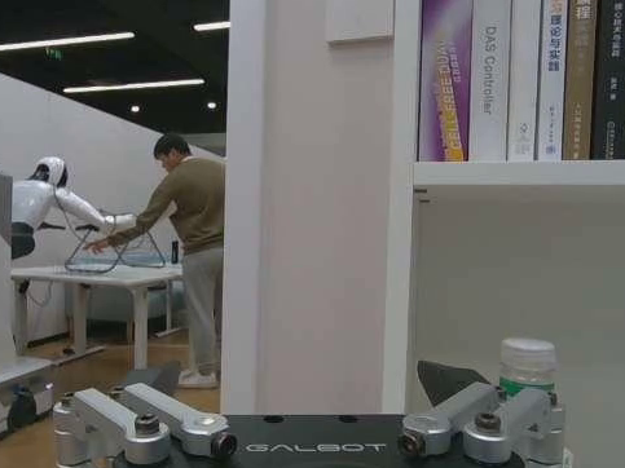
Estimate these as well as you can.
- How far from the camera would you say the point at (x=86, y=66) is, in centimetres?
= 657.8
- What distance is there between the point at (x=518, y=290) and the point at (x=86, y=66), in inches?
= 282.0
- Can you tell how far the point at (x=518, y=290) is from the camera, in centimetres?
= 61.4
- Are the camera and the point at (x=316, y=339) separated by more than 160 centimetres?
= no
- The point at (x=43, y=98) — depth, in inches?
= 159.5
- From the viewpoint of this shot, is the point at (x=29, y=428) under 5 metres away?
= yes
